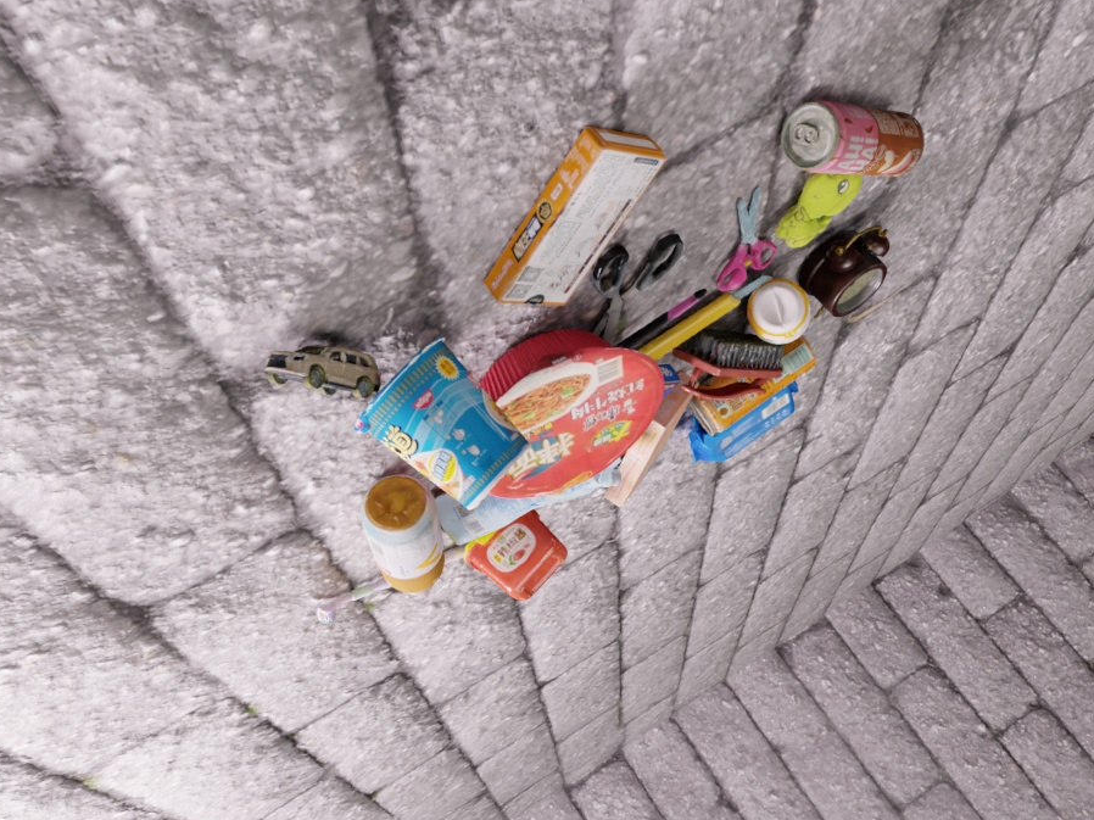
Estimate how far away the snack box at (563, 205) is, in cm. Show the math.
Edges: (632, 133), (516, 304)
True size across the line of sight ≈ 15.6 cm
Size in the image = √((632 − 516)² + (304 − 133)²) = 207 px
Focal length ≈ 1120 px
Distance from the camera = focal length × true size ÷ size in the image = 1120 × 15.6 ÷ 207 = 84.4 cm
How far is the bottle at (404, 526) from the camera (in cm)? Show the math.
Edges: (391, 475), (419, 592)
True size across the line of sight ≈ 11.5 cm
Size in the image = √((419 − 391)² + (592 − 475)²) = 120 px
Distance from the camera = focal length × true size ÷ size in the image = 1120 × 11.5 ÷ 120 = 107.3 cm
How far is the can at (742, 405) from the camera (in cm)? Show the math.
Edges: (696, 419), (807, 341)
True size across the line of sight ≈ 15.3 cm
Size in the image = √((807 − 696)² + (419 − 341)²) = 136 px
Distance from the camera = focal length × true size ÷ size in the image = 1120 × 15.3 ÷ 136 = 126.0 cm
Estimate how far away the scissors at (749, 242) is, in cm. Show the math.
Edges: (759, 187), (732, 292)
True size across the line of sight ≈ 10.1 cm
Size in the image = √((759 − 732)² + (292 − 187)²) = 108 px
Distance from the camera = focal length × true size ÷ size in the image = 1120 × 10.1 ÷ 108 = 104.7 cm
